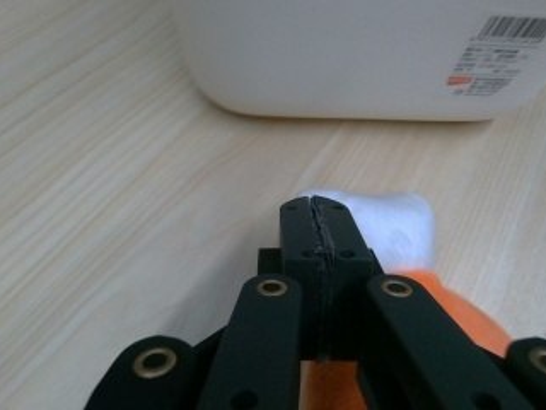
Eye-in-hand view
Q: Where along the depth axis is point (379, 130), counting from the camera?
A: 0.181 m
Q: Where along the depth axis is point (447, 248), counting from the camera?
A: 0.152 m
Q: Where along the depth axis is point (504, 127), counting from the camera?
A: 0.185 m
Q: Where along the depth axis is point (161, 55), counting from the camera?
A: 0.201 m
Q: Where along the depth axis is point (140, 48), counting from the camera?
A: 0.203 m
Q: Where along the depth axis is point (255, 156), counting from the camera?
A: 0.171 m
